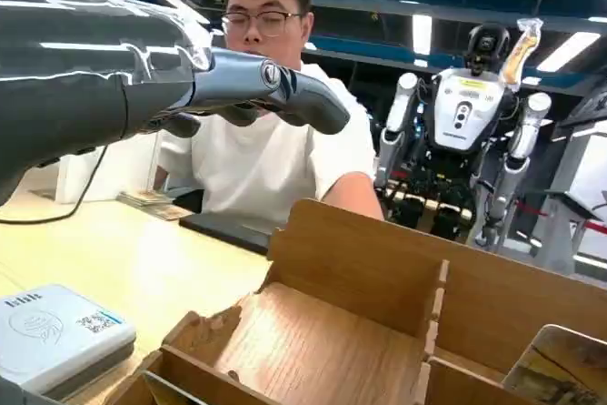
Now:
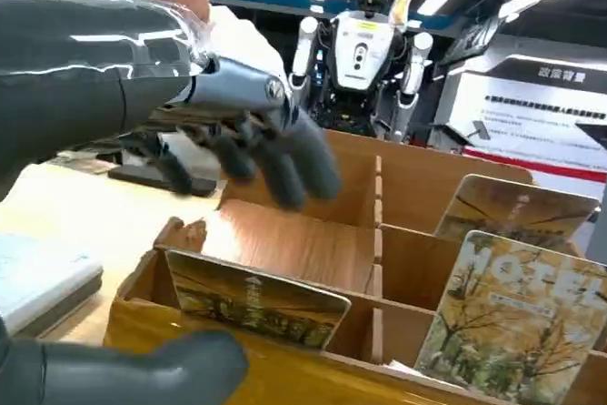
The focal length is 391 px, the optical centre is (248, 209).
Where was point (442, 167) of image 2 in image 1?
[529, 285]
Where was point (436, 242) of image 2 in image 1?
[504, 395]
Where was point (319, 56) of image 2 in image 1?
[419, 110]
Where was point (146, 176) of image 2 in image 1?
[216, 227]
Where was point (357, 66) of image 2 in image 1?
[458, 125]
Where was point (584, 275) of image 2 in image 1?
out of view
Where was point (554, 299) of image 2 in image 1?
out of view
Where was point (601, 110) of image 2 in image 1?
out of view
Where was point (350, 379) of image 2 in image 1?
out of view
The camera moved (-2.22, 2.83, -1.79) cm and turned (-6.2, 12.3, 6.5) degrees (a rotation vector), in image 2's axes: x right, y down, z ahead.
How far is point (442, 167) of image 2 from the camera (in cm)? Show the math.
Match in image 1: (529, 285)
Lens distortion: small
With the camera's turn undone = (529, 285) rotated by (6.2, -12.3, -6.5) degrees = (419, 212)
Shift in y = 212 - 167 = 45 px
Pixels from centre = 212 - 209 = 3 px
Depth = (focal length × move down - pixels from centre × move ahead) / shift = (391 × 2.83 - 3 × (-1.79)) / 45 = (1106.53 - (-5.37)) / 45 = 1111.9 / 45 = 24.7 cm
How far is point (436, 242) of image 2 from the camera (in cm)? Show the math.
Match in image 1: (504, 395)
Lens distortion: small
With the camera's turn undone = (504, 395) rotated by (6.2, -12.3, -6.5) degrees = (404, 308)
Shift in y = 308 - 242 = 66 px
Pixels from centre = 308 - 209 = 99 px
Depth = (focal length × move down - pixels from centre × move ahead) / shift = (391 × 2.83 - 99 × (-1.79)) / 66 = (1106.53 - (-177.21)) / 66 = 1283.74 / 66 = 19.5 cm
